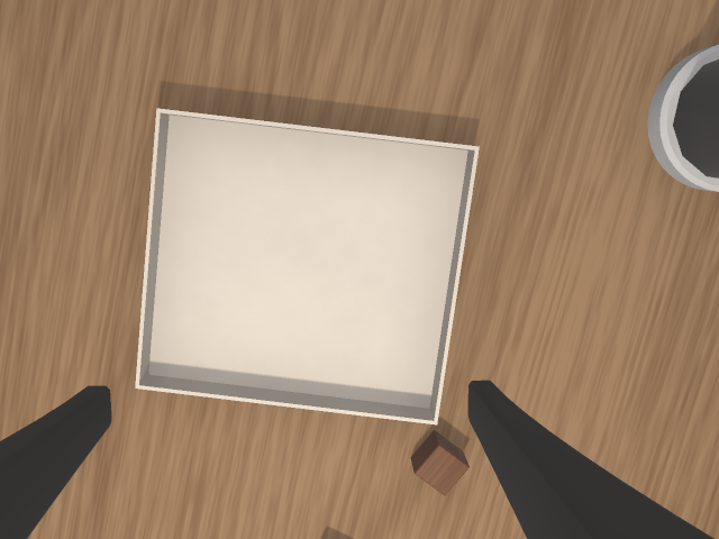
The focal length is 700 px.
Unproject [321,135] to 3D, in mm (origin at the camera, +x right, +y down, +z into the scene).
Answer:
(-24, -85, 443)

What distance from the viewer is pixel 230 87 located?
439mm

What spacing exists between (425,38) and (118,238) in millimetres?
236

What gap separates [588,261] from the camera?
0.463 metres

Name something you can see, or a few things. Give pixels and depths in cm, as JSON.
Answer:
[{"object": "block", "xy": [439, 463], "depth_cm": 45.6}, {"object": "tray", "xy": [302, 265], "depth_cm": 45.6}]

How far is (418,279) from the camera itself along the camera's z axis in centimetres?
45.9

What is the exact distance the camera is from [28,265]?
45.4cm

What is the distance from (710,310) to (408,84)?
24.8 centimetres

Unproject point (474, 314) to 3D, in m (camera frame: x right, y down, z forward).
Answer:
(0.076, 0.030, 0.467)

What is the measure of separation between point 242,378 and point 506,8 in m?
0.292

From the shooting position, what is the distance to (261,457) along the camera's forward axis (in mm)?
480

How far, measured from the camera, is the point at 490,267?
0.462m

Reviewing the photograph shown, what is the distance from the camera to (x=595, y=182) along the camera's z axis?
0.455m

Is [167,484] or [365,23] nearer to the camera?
[365,23]

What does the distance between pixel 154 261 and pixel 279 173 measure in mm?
98

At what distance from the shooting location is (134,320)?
46.2cm
